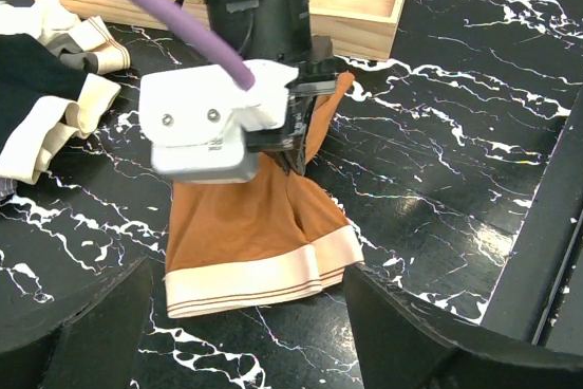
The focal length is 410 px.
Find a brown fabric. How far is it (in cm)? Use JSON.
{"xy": [265, 240], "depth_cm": 34.4}
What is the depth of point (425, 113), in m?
0.392
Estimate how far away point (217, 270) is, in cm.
33.8
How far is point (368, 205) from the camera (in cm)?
36.3
